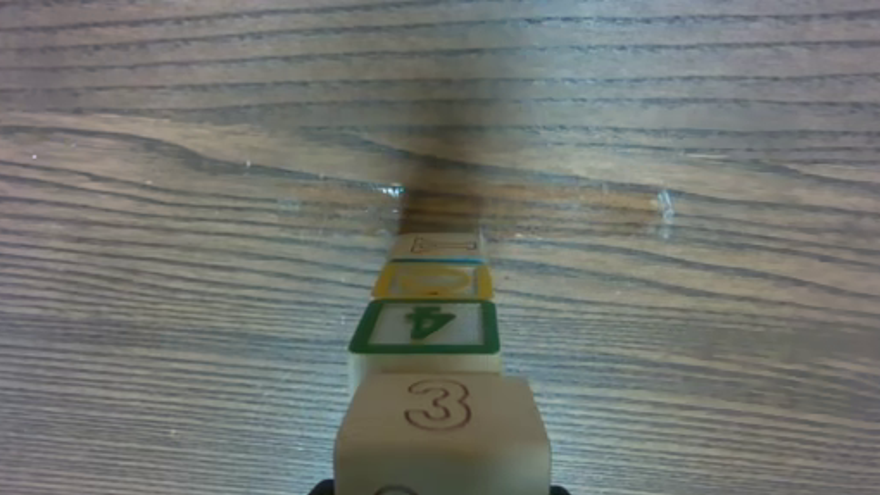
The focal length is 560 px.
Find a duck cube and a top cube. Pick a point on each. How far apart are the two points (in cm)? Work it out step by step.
Duck cube: at (442, 440), depth ≈ 7.6 cm
Top cube: at (420, 247), depth ≈ 17.0 cm
Offset across the image ≈ 3.8 cm
Depth offset = 17.0 - 7.6 = 9.4 cm
Total distance = √(offset across the image² + depth offset²) = √(3.8² + 9.4²) = 10.1 cm
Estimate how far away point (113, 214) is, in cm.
18.9
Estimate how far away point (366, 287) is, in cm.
19.6
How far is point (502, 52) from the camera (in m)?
0.17
